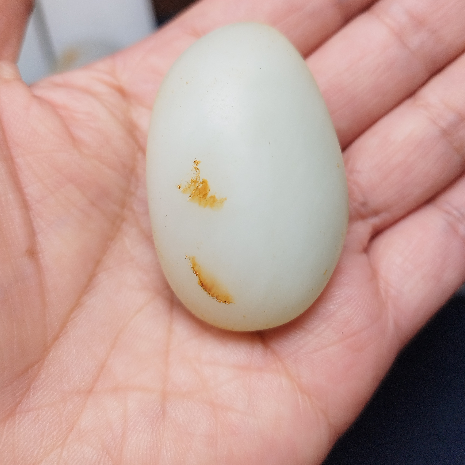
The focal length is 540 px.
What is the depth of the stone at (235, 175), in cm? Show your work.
Endpoints: (223, 26), (270, 328)
True size: about 6.0 cm
Apparent size = sqrt((270 - 223)^2 + (328 - 26)^2) = 306 px
Depth = focal length * true size / apparent size = 540 * 6.0 / 306 = 10.6 cm
